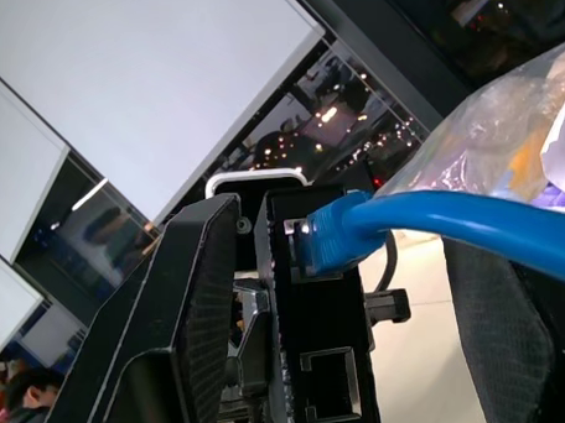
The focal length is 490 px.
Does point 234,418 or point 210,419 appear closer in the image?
point 210,419

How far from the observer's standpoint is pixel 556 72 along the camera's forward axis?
522mm

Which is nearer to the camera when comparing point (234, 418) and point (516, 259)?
point (516, 259)

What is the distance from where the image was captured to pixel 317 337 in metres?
0.11

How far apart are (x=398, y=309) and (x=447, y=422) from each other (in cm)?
20.8

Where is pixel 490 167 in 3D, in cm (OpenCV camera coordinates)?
(21.4, -4.6, 49.4)

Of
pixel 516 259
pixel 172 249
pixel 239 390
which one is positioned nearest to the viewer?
pixel 516 259

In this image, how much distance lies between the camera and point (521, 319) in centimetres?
6.7

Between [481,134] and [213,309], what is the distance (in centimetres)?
53.2

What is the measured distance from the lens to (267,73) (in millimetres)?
1179

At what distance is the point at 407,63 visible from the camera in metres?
1.11

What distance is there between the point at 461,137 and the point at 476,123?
0.03 meters

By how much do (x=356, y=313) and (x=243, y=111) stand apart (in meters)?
1.18

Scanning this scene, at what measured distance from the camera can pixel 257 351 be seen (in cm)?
13.5

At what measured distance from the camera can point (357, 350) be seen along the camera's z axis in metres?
0.11

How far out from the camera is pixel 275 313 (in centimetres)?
11.3

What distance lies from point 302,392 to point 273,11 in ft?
3.66

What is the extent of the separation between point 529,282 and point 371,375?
0.05m

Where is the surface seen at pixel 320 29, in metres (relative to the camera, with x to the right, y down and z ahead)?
(0.087, -0.419, 1.092)

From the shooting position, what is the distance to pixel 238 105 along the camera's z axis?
1.25 m

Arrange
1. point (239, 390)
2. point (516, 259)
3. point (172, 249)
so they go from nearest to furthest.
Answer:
point (516, 259)
point (172, 249)
point (239, 390)

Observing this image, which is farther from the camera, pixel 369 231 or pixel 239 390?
pixel 239 390

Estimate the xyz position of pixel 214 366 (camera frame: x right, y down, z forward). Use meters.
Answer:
(-0.012, 0.027, 0.087)
